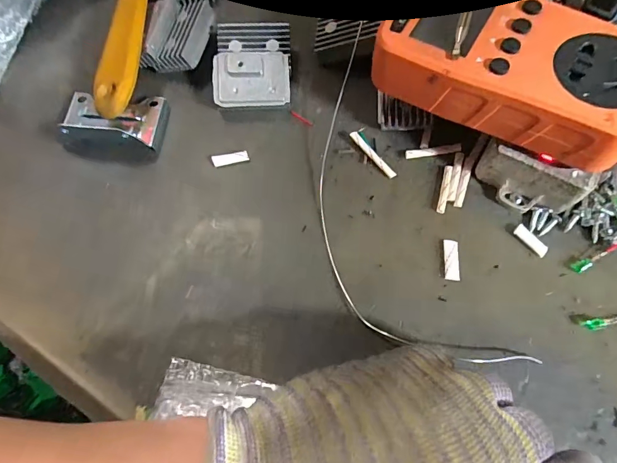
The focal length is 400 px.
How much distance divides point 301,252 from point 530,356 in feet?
0.418

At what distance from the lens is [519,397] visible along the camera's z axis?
194 mm

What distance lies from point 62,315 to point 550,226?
0.869 feet

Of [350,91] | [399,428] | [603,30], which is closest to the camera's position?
[399,428]

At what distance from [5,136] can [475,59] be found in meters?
0.272

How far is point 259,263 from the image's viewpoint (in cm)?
22.1

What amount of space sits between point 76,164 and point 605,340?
1.010 feet

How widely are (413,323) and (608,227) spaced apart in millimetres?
121

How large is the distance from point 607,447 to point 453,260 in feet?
0.356

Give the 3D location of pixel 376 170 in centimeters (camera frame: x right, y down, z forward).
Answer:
(4.1, -3.6, 23.9)

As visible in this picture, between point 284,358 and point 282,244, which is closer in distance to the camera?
point 284,358

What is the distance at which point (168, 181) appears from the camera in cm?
23.6

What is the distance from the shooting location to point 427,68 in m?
0.186

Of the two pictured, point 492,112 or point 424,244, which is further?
point 424,244

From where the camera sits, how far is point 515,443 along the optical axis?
0.135m

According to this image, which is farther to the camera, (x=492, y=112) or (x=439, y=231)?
(x=439, y=231)

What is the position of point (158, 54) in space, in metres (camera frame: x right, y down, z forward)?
(-0.093, -0.110, 0.248)

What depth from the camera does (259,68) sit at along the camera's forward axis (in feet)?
0.792

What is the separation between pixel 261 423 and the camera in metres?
0.147

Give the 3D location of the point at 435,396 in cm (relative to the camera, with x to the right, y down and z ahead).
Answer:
(4.6, 6.0, 14.5)

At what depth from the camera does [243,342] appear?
207mm

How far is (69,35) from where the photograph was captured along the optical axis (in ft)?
0.924

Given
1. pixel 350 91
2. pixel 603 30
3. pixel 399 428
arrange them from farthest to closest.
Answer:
pixel 350 91
pixel 603 30
pixel 399 428
